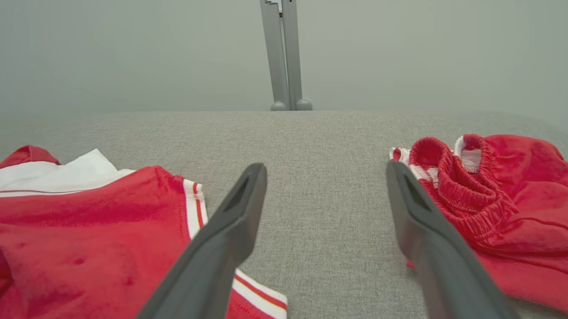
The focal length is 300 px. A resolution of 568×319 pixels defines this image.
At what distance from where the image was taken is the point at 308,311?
19.3 cm

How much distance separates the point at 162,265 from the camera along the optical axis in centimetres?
22.4

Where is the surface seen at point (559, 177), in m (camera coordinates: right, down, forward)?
(0.228, 0.015, 0.225)

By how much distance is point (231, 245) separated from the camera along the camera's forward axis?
80 millimetres

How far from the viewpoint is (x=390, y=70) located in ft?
2.066

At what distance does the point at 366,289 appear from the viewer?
0.654 feet

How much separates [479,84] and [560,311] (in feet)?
1.871

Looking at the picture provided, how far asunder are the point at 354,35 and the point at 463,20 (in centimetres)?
21.4

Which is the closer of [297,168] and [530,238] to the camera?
[530,238]

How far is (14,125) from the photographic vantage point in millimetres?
454

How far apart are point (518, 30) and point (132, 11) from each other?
76.5 centimetres

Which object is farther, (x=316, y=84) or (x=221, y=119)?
(x=316, y=84)

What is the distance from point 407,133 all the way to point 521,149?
0.128 m

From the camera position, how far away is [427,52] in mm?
593

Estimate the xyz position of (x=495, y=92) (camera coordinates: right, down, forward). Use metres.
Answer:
(0.469, -0.148, 0.616)

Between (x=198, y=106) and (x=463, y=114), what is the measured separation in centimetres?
56.2

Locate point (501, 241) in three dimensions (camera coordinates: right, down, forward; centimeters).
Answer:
(13.8, 5.3, 18.0)

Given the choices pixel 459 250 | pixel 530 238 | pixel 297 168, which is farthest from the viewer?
pixel 297 168

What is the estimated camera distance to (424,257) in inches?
2.87

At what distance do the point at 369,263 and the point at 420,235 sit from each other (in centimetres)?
15.0

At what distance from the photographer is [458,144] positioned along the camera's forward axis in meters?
0.238

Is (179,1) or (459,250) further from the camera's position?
(179,1)

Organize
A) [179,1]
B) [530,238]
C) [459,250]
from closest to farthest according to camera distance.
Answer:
[459,250] → [530,238] → [179,1]
